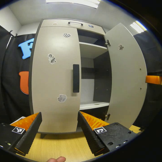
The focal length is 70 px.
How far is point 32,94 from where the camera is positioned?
0.273 m

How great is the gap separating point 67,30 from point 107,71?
0.412 meters

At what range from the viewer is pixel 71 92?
33.8 centimetres

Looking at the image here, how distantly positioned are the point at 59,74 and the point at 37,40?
0.247m

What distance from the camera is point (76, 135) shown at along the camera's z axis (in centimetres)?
42.1

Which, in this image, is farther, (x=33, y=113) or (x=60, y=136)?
(x=60, y=136)

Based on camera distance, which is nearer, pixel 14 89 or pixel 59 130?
pixel 59 130

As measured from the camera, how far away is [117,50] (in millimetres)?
363

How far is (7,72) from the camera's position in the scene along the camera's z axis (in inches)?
18.31

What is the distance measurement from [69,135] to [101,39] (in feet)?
2.949

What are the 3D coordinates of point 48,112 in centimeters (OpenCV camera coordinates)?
(-15.5, 18.0, 30.0)

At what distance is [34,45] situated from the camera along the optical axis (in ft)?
0.876

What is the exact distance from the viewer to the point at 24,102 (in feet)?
1.840

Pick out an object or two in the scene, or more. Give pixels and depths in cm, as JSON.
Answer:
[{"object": "shoe cabinet", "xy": [55, 78], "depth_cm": 31.1}]

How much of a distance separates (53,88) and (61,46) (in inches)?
9.44

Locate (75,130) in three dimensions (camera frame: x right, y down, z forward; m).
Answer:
(-0.011, 0.358, 0.365)

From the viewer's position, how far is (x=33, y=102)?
27.6 centimetres

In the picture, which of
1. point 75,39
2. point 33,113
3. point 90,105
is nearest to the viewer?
point 33,113
